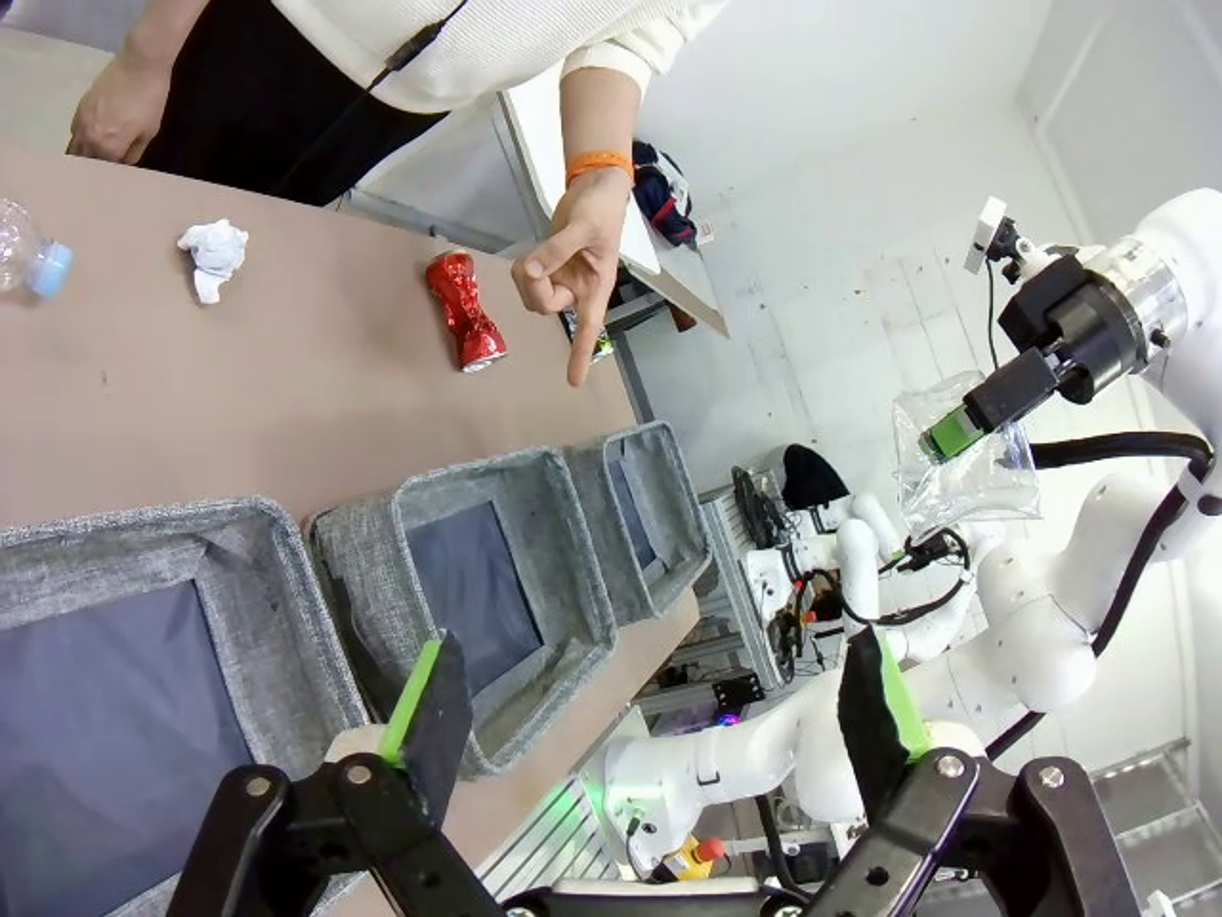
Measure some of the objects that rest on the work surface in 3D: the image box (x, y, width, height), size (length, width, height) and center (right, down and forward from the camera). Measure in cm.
- crumpled white paper: [178, 220, 70, 86], [5.8, 3.0, 3.9], [-28.8, -14.3, 43.2] cm

